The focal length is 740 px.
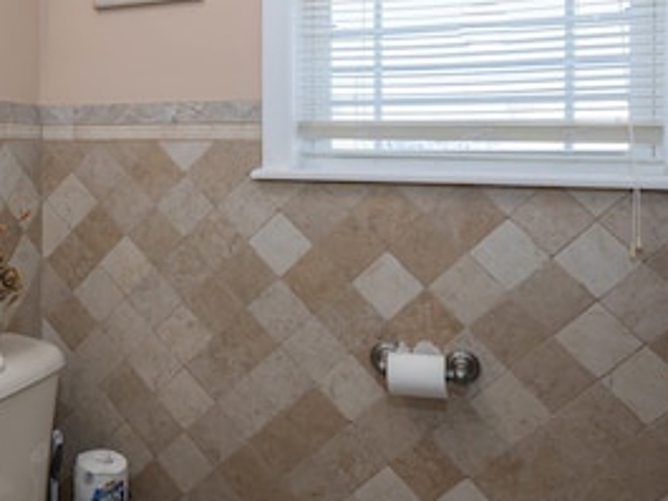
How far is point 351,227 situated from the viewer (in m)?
1.80

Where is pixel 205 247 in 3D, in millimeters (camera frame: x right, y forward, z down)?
(-330, 1859, -7)

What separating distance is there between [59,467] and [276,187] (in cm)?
90

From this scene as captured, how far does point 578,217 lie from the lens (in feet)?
5.68

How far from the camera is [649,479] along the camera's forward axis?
178 cm

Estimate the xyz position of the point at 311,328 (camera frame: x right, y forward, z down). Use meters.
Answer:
(-0.07, 1.84, 0.18)

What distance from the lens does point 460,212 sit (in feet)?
5.78

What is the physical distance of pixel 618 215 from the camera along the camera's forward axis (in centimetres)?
172

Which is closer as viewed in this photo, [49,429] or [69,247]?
[49,429]

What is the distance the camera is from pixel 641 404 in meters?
1.76

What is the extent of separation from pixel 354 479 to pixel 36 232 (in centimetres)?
103

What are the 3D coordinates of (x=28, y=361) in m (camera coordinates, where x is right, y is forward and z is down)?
(-0.67, 1.55, 0.25)

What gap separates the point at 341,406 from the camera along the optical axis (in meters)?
1.84

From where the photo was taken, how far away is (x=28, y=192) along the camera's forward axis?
1869 millimetres

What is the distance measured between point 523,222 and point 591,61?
372mm

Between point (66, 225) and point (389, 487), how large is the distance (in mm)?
1038

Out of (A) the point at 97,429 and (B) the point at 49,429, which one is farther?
(A) the point at 97,429

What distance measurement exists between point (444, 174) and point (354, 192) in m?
0.20

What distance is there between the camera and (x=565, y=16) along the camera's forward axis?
174 cm

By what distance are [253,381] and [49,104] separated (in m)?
0.93
